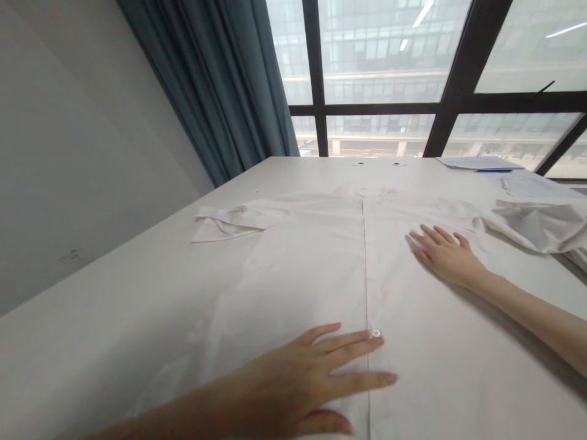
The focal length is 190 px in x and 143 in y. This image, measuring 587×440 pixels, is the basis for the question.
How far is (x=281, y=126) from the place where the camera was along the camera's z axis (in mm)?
1204

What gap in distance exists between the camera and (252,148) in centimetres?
137.2

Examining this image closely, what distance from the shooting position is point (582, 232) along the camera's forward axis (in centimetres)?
22.1

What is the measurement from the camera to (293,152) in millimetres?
1309

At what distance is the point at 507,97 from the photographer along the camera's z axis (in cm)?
80.4

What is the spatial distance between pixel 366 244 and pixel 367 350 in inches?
9.05

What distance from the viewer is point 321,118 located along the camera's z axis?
4.022 ft

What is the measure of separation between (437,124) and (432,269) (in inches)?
53.47

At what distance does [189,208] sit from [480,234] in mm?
780

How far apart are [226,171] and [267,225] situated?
1.176 m

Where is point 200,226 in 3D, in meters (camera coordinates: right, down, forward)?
(-0.212, 0.022, 0.527)

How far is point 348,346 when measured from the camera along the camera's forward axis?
0.219 meters

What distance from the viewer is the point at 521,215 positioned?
34.5 cm

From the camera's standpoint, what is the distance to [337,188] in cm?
61.1

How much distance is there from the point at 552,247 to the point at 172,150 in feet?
5.894

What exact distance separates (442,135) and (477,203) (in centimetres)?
99.9

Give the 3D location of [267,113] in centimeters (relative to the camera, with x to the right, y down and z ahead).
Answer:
(-13.4, -83.1, 118.2)

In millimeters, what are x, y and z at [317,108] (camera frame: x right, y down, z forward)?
(164, -949, 1215)
